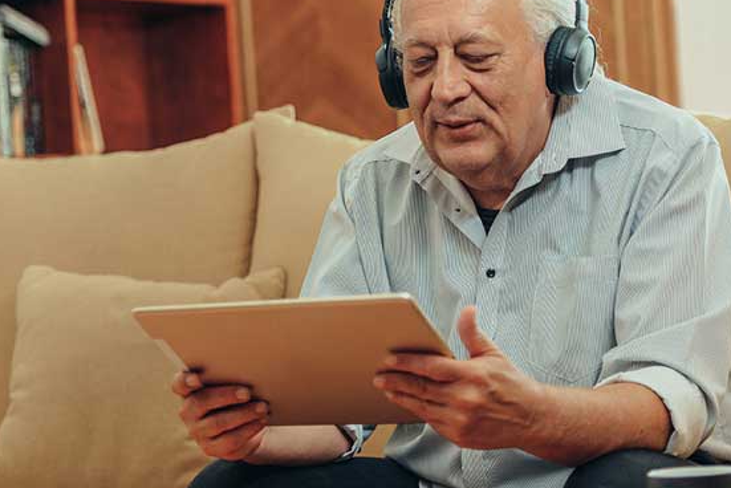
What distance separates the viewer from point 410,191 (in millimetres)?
2051

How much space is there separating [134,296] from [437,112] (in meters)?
0.70

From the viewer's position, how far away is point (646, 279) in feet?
5.98

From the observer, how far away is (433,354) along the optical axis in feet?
5.18

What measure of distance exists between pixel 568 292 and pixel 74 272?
99cm

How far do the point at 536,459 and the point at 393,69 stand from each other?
1.67 ft

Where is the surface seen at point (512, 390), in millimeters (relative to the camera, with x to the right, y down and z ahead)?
(135, 134, 1604)

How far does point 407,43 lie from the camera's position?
198cm

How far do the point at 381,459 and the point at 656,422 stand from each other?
39cm

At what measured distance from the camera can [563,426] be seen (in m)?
1.65

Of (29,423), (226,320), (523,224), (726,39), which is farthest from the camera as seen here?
(726,39)

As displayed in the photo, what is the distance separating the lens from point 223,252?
2.58m

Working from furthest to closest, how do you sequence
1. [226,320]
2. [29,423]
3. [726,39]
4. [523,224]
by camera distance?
[726,39]
[29,423]
[523,224]
[226,320]

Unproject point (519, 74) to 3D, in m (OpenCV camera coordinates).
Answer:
(0.17, -0.19, 1.94)

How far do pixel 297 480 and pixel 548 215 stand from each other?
15.8 inches

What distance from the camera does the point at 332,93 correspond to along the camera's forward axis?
4.19m

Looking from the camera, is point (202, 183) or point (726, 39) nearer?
point (202, 183)

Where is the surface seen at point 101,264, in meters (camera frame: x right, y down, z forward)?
(-0.40, 0.03, 2.62)

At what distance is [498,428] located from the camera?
5.35 ft

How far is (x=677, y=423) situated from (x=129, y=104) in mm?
2819

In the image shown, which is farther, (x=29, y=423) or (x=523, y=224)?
(x=29, y=423)

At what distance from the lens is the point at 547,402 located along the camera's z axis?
163 cm
